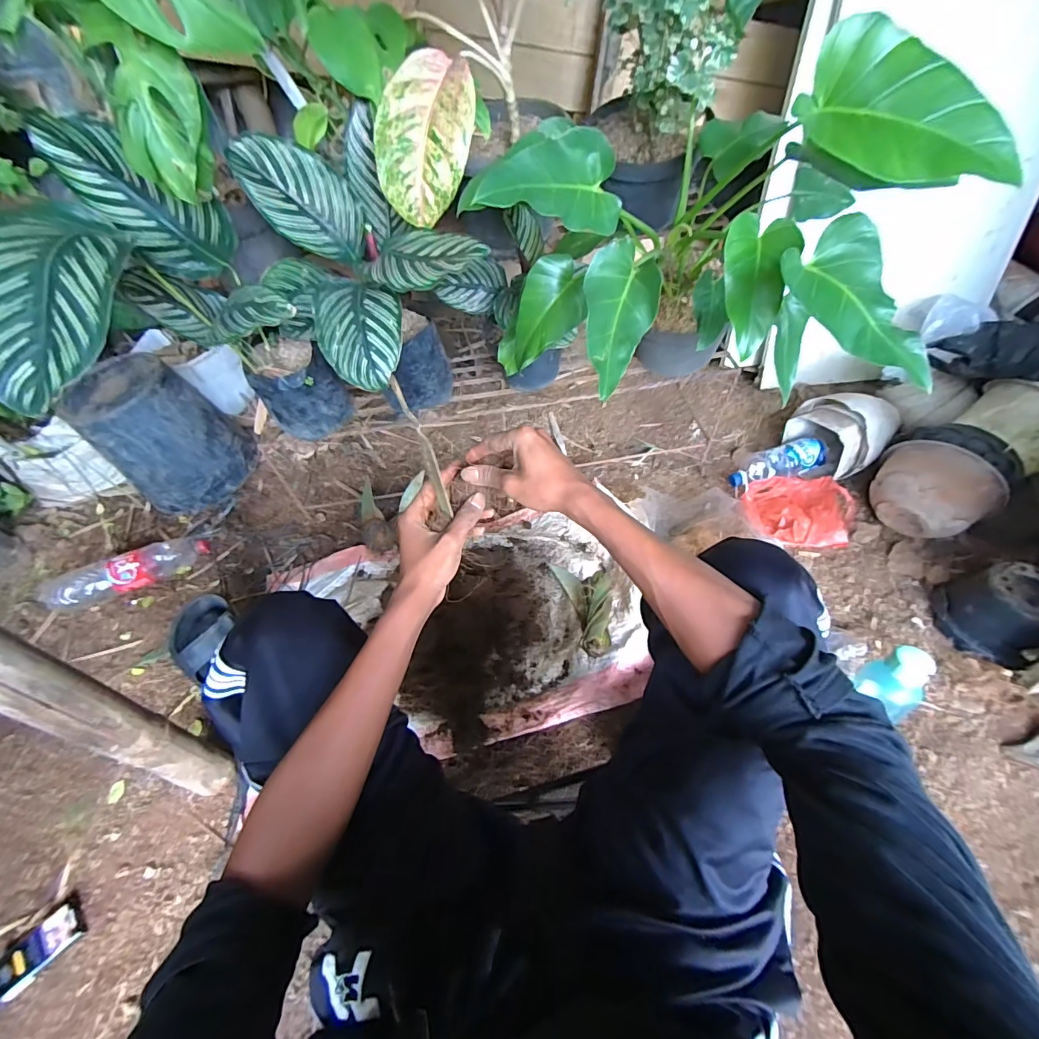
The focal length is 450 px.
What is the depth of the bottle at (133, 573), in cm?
108.9
